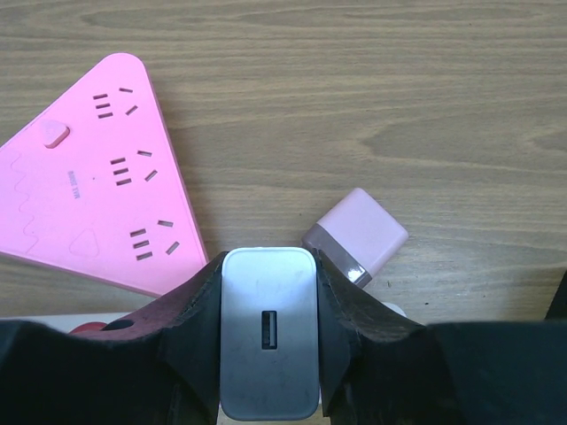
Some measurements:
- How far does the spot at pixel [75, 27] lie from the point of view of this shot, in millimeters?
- Approximately 227 millimeters.
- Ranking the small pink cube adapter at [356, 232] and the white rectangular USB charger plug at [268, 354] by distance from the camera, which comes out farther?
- That would be the small pink cube adapter.
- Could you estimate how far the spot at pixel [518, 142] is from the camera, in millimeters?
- The spot at pixel [518, 142] sits about 207 millimeters away.
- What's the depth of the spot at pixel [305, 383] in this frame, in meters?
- It's about 0.107 meters away.
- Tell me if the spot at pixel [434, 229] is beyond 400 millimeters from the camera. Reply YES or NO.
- NO
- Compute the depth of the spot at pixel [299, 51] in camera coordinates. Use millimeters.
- Estimated at 221 millimeters.
